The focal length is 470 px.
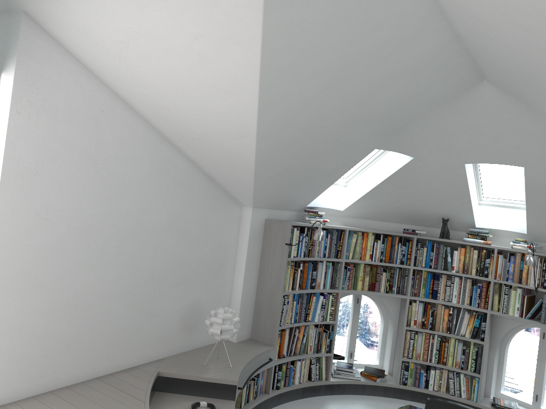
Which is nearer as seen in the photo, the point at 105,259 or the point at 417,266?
the point at 105,259

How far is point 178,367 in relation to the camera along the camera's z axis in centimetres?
421

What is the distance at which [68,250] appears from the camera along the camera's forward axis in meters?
3.48

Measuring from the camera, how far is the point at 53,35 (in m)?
3.22

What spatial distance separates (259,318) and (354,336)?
4742 millimetres

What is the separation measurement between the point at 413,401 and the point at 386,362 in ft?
1.98

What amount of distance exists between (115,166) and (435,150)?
3221mm

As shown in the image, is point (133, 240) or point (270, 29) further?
point (133, 240)

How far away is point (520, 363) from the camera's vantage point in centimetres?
2502

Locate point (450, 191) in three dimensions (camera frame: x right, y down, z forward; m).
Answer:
(2.08, 0.02, 5.54)

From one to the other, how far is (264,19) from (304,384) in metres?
4.50

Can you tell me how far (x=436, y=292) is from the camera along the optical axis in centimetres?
593

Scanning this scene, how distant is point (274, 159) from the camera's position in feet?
13.4

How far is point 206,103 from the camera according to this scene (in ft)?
11.0

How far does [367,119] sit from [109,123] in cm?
210

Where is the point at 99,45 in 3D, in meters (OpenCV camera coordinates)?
(-1.15, -0.96, 3.12)

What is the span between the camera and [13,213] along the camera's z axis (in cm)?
312

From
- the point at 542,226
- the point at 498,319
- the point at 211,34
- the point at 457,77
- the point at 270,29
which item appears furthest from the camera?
the point at 498,319

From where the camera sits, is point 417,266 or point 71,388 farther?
point 417,266

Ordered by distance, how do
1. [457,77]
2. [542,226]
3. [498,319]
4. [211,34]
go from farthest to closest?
[498,319] > [542,226] > [457,77] > [211,34]

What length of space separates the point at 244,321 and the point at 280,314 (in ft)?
1.34

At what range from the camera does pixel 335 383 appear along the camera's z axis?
5.77 metres

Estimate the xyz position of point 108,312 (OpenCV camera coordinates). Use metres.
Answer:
(-1.33, 0.99, 3.83)
